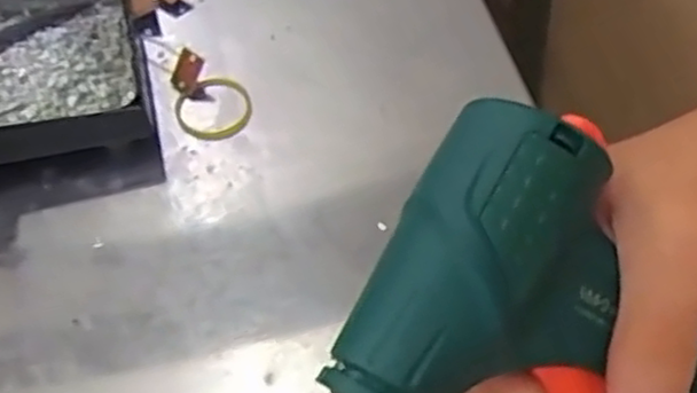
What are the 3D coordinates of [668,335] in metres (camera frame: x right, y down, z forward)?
(0.083, 0.036, 0.202)

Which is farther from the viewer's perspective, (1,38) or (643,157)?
(1,38)

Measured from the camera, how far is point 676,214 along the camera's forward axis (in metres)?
0.210

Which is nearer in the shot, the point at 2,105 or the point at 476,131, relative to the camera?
the point at 476,131

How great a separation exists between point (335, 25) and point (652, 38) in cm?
208.5

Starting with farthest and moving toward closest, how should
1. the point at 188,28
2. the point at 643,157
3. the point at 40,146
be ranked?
1. the point at 188,28
2. the point at 40,146
3. the point at 643,157

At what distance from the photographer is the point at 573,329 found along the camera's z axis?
0.210m

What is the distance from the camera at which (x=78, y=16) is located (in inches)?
13.58

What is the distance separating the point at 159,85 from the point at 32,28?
0.178ft

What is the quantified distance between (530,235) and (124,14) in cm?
22.5

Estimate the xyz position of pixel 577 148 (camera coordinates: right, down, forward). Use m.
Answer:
(0.058, -0.012, 0.202)

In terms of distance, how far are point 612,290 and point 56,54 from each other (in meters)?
0.235

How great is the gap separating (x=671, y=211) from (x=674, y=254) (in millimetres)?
12

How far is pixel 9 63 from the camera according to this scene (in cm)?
33.0

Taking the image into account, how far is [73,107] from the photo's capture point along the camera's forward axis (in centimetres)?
32.1

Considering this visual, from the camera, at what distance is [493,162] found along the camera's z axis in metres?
0.200

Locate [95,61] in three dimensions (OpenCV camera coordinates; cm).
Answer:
(-10.2, -5.5, 33.5)

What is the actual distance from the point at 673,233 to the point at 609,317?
29mm

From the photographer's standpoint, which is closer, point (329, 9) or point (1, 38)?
point (1, 38)

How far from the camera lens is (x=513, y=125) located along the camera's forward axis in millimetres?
204

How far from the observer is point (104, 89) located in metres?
0.329

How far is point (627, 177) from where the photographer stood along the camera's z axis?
0.750 ft

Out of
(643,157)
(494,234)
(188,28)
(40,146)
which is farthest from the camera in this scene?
(188,28)
